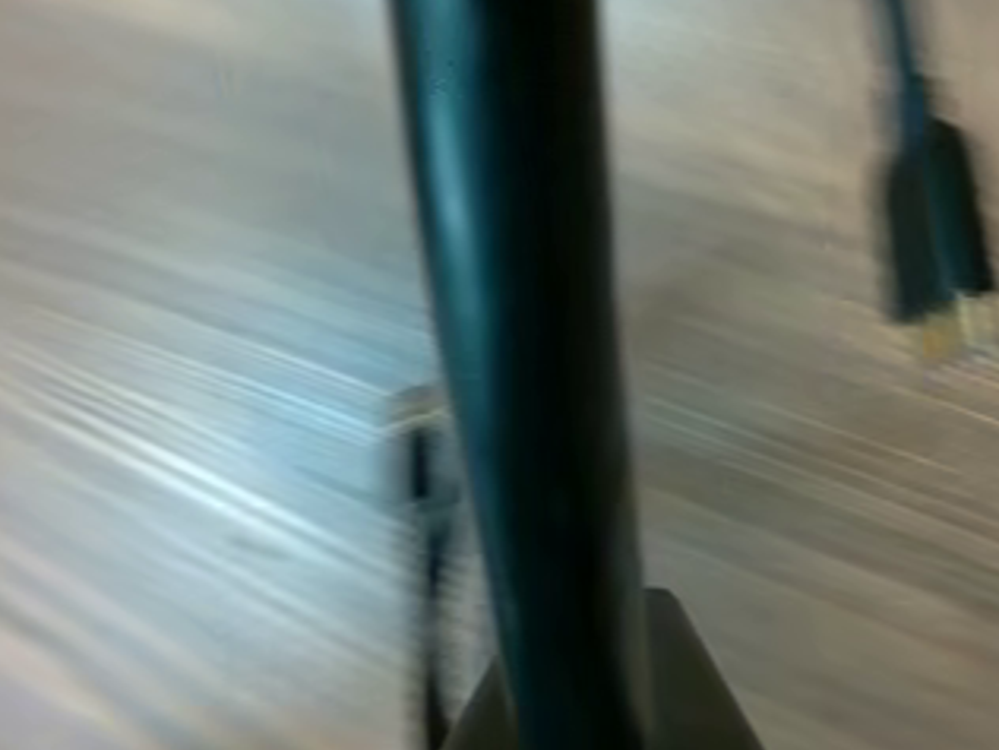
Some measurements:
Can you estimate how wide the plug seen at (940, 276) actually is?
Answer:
2.0 centimetres
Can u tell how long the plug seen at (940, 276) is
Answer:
5.3 centimetres
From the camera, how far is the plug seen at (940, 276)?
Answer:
22.8 centimetres
